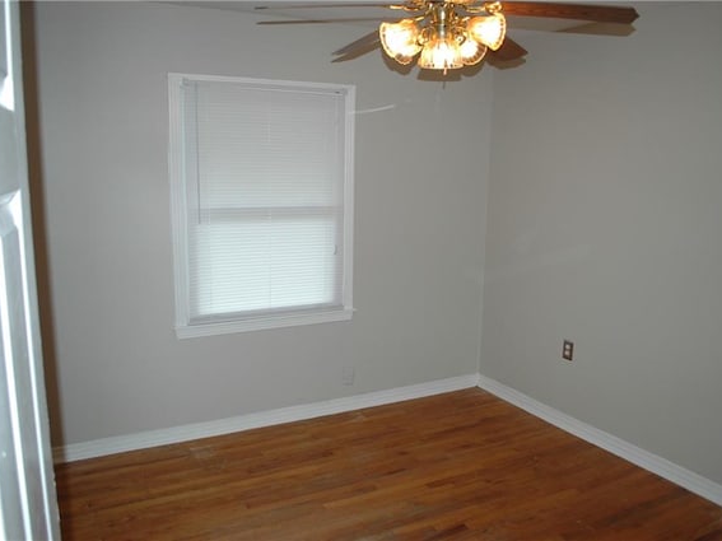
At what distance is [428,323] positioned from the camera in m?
4.11

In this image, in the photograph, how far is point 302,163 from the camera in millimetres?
3533

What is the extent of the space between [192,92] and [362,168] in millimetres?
1074

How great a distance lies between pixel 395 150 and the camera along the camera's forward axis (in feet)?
12.4

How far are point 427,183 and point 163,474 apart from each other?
7.61 ft

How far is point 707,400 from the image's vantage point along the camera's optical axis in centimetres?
288

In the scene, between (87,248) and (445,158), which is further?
(445,158)

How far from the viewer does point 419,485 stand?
3.01 m

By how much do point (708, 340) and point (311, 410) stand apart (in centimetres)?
228

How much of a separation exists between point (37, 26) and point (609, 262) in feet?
10.3

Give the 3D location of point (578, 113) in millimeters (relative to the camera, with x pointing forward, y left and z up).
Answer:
(3422, -1255, 902)

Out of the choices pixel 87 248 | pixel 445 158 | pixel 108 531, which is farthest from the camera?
pixel 445 158

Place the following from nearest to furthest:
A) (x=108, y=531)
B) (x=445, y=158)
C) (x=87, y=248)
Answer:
(x=108, y=531) < (x=87, y=248) < (x=445, y=158)

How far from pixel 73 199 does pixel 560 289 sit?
277 cm

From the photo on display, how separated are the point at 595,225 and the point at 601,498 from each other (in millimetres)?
1455

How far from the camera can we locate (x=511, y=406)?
4015mm

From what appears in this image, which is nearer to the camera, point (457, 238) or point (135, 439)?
point (135, 439)

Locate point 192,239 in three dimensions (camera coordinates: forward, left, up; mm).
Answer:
(3334, 930, 169)

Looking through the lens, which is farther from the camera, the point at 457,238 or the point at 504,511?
the point at 457,238

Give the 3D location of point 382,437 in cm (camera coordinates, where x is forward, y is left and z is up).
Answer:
(355, -13, -99)

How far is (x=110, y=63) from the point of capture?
2997 millimetres

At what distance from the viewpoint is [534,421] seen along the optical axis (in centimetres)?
378

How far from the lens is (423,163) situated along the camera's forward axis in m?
3.88
